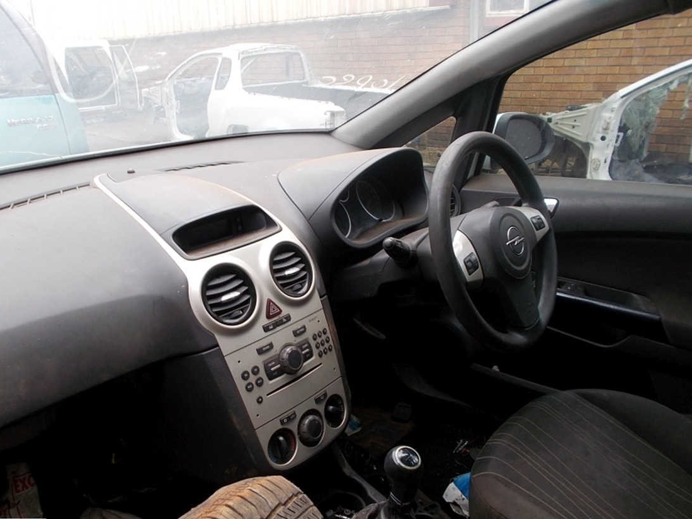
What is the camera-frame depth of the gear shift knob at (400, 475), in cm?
78.5
